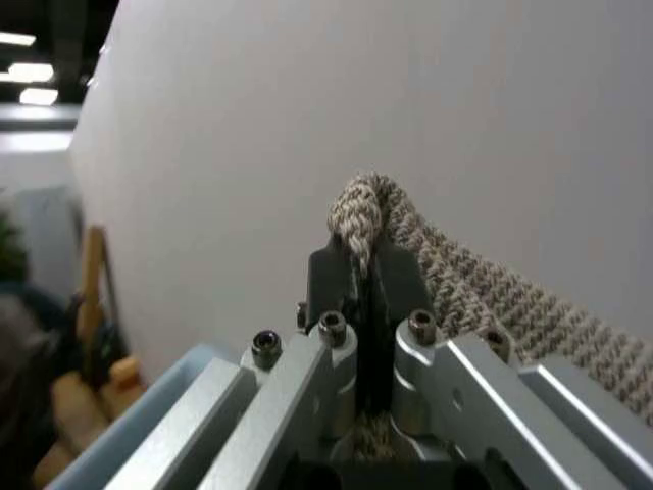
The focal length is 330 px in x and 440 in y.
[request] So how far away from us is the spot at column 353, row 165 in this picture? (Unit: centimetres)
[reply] 69.0 centimeters
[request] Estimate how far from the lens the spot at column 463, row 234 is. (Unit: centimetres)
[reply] 53.2 centimeters
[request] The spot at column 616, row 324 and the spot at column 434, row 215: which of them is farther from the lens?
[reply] the spot at column 434, row 215
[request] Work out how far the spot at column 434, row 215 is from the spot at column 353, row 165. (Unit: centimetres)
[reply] 19.8 centimeters
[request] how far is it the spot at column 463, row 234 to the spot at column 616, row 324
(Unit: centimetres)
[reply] 20.7 centimeters
